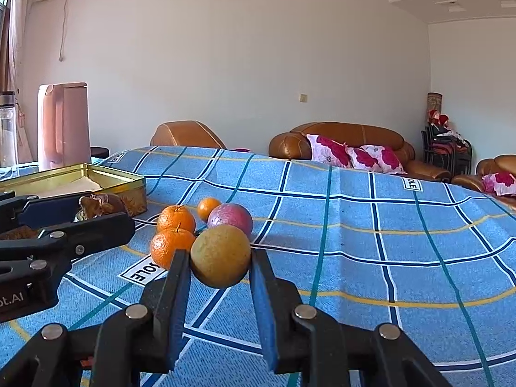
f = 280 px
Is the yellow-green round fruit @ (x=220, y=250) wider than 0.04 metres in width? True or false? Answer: false
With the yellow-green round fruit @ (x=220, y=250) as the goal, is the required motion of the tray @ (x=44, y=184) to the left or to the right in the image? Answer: right
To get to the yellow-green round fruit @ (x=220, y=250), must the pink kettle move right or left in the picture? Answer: right
